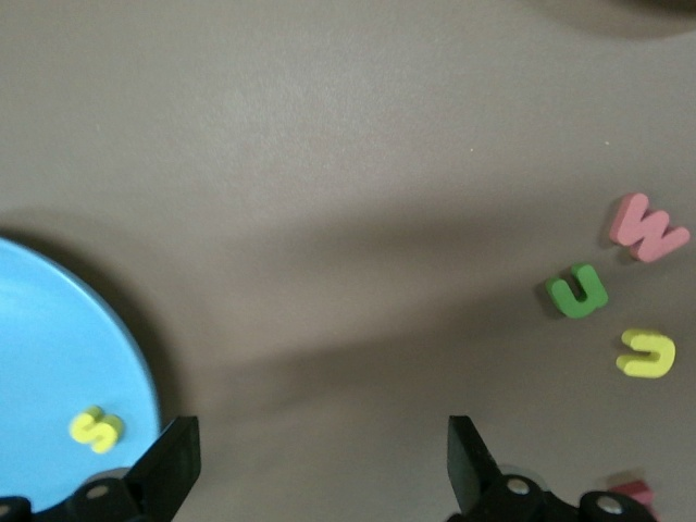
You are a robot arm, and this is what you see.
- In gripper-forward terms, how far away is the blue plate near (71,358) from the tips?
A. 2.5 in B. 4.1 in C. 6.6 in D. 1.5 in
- A
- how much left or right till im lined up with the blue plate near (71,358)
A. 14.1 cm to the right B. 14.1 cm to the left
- B
